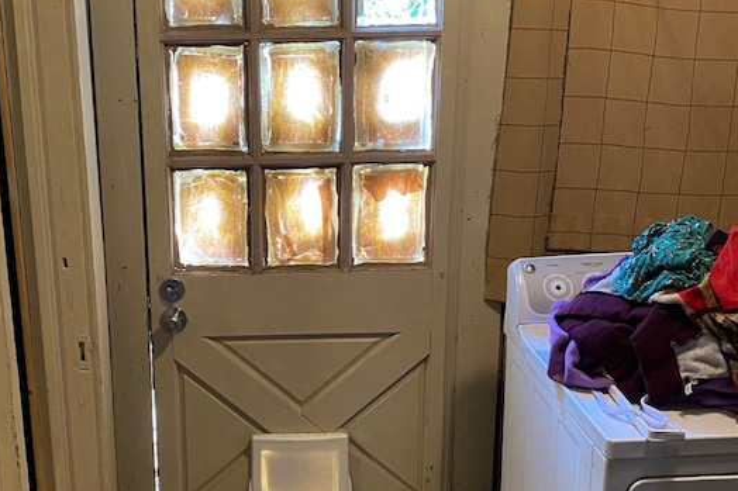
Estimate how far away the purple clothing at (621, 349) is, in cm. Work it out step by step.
Edges: (556, 307), (694, 336)
Physical span ≈ 26.9 cm
Apparent span = √((694 - 556)² + (336 - 307)²) = 141 px
Focal length ≈ 880 px
Depth = focal length · physical span / apparent span = 880 · 26.9 / 141 = 167.9 cm
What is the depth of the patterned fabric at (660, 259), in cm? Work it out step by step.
Edges: (611, 274), (723, 240)
Physical span ≈ 23.0 cm
Apparent span = √((723 - 611)² + (274 - 240)²) = 117 px
Depth = focal length · physical span / apparent span = 880 · 23.0 / 117 = 173.0 cm
